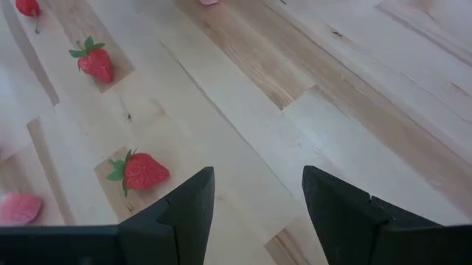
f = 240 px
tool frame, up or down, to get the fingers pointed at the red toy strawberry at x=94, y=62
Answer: Up
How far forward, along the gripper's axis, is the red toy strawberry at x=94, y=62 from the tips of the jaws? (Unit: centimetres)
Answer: 16.7 centimetres
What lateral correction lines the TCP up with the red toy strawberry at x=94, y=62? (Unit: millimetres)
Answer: Left: 164 millimetres
